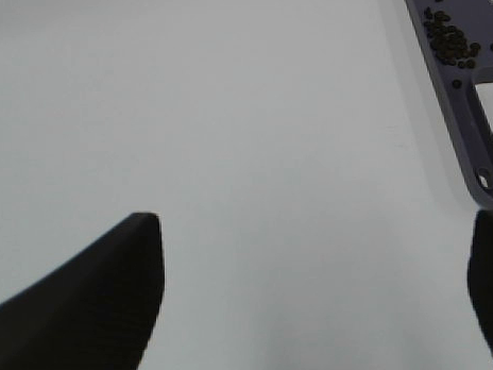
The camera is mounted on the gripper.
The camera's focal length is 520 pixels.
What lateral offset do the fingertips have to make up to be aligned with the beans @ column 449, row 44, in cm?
right: 14.2 cm
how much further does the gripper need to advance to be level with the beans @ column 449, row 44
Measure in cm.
41.9 cm
